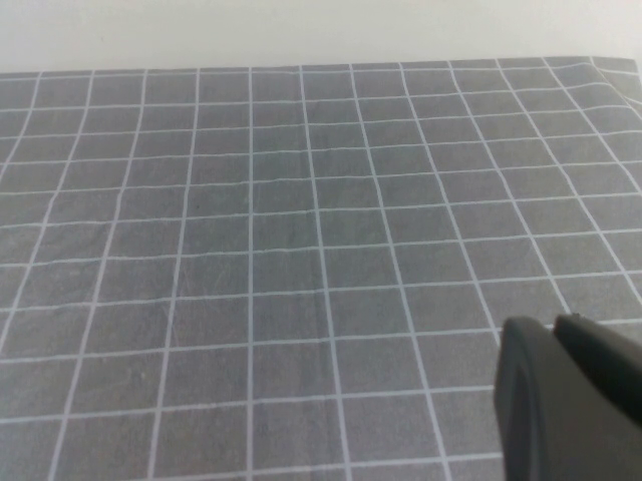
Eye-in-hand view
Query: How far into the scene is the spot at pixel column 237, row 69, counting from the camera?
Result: 0.546 m
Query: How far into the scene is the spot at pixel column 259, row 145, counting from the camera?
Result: 0.458 m
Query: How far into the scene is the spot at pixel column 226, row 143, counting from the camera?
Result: 0.459 m
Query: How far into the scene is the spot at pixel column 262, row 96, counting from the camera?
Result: 0.513 m
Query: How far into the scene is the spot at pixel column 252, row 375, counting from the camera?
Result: 0.296 m
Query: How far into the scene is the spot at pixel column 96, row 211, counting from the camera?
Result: 0.396 m
